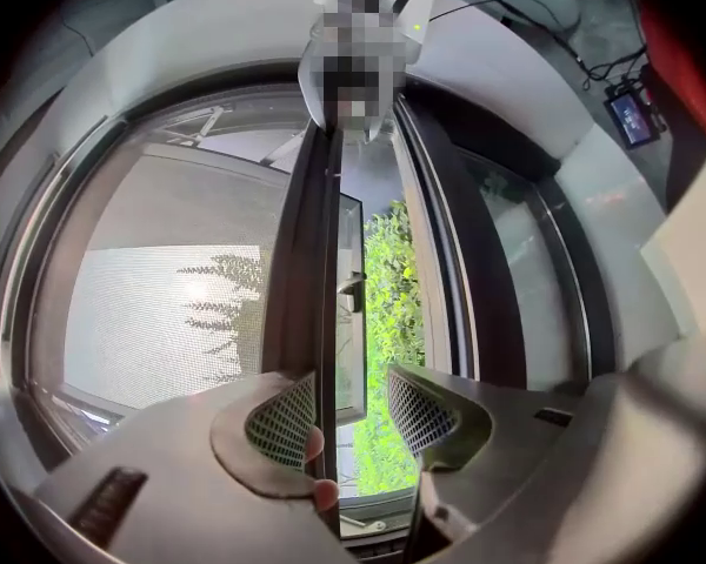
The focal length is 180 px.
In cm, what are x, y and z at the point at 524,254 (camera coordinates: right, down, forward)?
(70.1, -11.1, 55.7)

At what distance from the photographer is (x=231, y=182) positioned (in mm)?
414

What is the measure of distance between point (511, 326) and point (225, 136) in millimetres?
713

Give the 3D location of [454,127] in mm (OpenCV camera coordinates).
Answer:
(270, -414, 344)

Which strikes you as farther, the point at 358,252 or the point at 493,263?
the point at 358,252

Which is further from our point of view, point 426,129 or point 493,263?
point 426,129

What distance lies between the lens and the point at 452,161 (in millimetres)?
208

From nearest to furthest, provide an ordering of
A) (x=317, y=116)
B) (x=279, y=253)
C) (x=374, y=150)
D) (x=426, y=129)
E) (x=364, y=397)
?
(x=279, y=253) → (x=317, y=116) → (x=426, y=129) → (x=364, y=397) → (x=374, y=150)

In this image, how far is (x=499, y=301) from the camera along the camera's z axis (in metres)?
0.146

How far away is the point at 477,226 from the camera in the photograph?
0.171 metres

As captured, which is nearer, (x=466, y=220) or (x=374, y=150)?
(x=466, y=220)

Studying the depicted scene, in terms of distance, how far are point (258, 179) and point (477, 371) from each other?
0.629 meters

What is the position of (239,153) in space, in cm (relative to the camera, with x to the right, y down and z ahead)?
(-33.3, -37.3, 40.2)

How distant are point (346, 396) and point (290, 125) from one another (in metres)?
0.727

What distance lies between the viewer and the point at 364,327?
1.531 feet

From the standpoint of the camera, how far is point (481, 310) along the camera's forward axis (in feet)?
0.437

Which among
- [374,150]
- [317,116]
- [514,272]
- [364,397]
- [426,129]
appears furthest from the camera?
[514,272]

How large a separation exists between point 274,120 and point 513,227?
3.074ft

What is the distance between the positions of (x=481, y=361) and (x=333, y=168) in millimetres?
204

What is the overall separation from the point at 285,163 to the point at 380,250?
17.31 inches

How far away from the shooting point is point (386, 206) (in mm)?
739

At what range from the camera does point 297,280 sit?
0.111 metres

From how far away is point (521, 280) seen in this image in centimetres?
56.9
